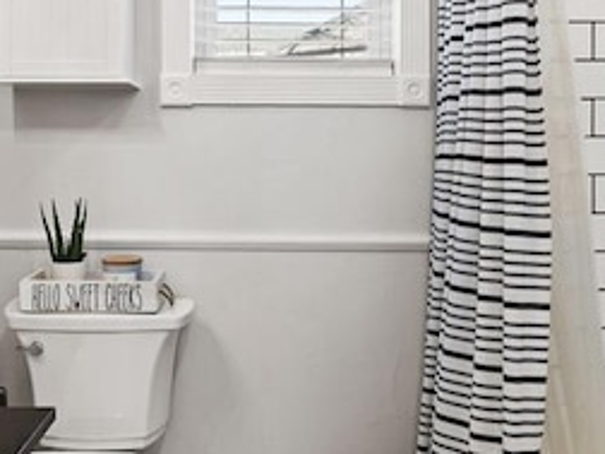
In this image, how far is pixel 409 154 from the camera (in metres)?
2.53

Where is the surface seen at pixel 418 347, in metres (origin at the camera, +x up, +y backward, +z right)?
(-0.34, -2.58, 0.33)

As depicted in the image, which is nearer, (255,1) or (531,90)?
(531,90)

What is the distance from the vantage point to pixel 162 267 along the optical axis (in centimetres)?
253

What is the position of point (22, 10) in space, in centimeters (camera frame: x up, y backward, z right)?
(57, -225, -74)

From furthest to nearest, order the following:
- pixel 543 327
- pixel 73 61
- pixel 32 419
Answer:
pixel 73 61 > pixel 543 327 > pixel 32 419

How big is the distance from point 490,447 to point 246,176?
1029 mm

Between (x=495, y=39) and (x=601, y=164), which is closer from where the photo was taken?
(x=495, y=39)

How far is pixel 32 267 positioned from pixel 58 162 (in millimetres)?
316

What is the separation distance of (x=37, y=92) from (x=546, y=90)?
4.64 feet

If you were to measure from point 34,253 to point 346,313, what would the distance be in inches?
36.2

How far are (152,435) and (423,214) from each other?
3.17 feet

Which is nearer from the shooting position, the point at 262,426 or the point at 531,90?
the point at 531,90

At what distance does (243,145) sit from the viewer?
2.51m

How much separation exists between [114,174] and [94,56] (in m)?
0.38

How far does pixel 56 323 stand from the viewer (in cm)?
226

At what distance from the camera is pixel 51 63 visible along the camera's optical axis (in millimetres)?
2262

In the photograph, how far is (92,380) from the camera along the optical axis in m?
2.29

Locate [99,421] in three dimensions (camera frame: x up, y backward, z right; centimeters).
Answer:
(-50, -230, -53)

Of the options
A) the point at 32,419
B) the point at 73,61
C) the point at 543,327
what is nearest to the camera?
the point at 32,419

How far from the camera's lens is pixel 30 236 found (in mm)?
2505

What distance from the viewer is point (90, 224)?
251cm

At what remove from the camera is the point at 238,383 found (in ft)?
8.47
